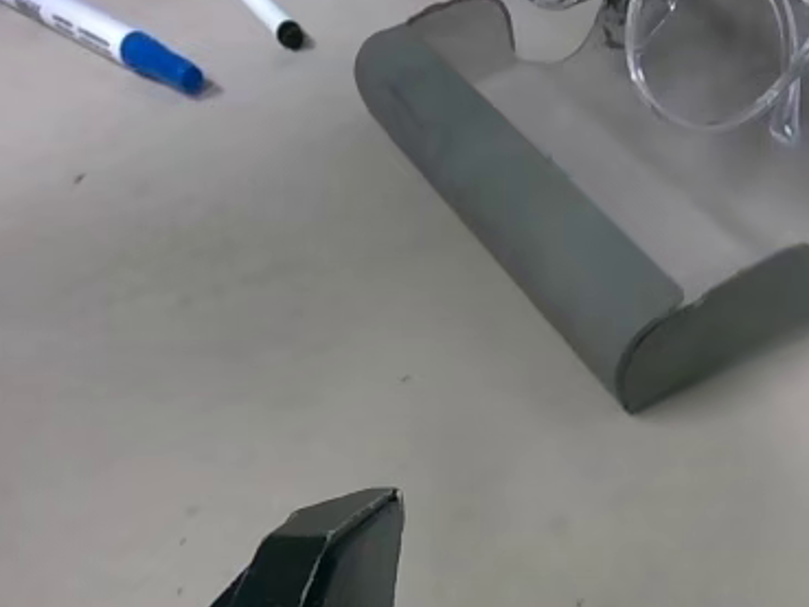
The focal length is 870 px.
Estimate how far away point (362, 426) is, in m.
0.198
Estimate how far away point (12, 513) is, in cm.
18.6
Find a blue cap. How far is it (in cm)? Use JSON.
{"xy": [145, 55], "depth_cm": 28.3}
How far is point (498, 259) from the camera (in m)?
0.223
